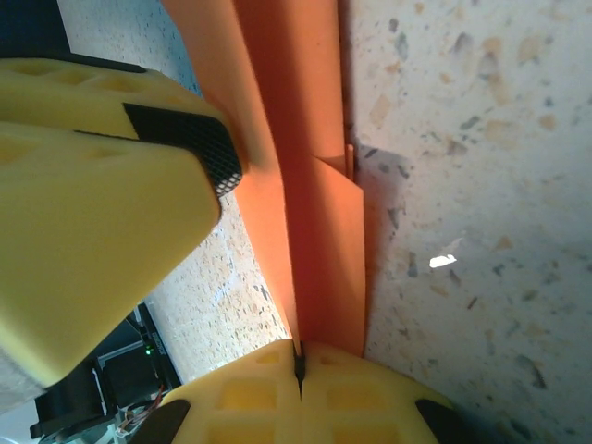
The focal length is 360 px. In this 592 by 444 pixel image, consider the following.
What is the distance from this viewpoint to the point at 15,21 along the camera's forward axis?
481 mm

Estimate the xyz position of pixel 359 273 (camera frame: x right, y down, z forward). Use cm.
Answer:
(1.2, 0.9, 7.2)

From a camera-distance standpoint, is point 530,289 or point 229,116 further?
point 229,116

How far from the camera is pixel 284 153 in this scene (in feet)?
0.227

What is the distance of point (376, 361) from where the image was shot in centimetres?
7.7

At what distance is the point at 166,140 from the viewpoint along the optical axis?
0.075 metres

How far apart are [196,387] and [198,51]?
75 millimetres

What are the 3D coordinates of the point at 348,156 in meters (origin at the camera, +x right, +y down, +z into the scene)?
(0.009, -0.013, 0.066)

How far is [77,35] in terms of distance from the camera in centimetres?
37.6

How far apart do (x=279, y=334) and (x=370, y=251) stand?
0.062m

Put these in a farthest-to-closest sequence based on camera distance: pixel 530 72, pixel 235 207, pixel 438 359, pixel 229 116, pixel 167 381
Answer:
pixel 167 381 > pixel 235 207 > pixel 229 116 > pixel 438 359 > pixel 530 72

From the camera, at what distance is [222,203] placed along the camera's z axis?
0.434ft

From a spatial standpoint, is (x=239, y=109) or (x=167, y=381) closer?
(x=239, y=109)

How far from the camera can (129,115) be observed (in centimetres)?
7.4

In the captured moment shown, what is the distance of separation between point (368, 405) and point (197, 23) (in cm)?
8.7

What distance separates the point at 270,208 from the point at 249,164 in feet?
0.038

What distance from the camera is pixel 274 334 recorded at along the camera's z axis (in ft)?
0.406

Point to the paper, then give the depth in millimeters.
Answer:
(319, 213), 72 millimeters
